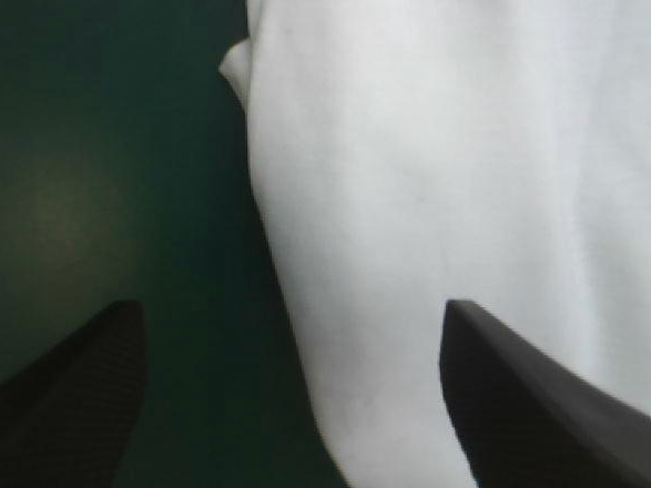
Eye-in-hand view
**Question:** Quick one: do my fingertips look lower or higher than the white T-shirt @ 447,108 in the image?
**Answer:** lower

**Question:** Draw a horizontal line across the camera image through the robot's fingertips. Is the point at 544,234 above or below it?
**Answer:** above

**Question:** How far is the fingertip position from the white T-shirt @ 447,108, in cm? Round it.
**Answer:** 9

